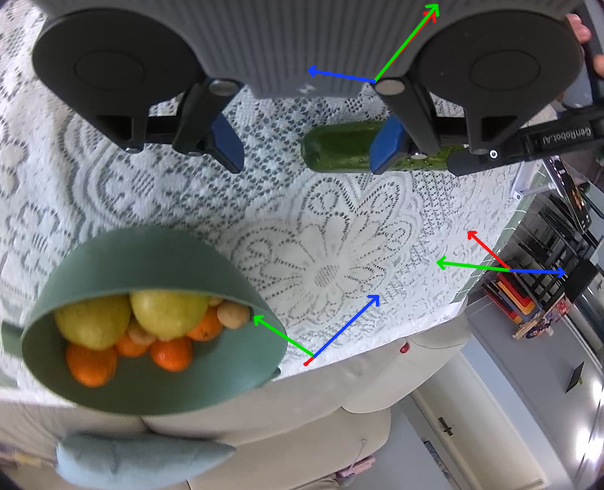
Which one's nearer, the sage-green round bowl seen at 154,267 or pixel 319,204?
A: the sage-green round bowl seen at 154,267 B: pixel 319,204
A
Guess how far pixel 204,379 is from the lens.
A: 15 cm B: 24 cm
B
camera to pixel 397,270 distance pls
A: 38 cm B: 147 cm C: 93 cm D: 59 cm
A
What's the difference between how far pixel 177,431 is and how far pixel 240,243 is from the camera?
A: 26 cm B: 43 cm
A
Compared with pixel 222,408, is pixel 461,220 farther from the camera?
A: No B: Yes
A
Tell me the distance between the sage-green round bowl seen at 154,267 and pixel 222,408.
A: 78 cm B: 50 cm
B
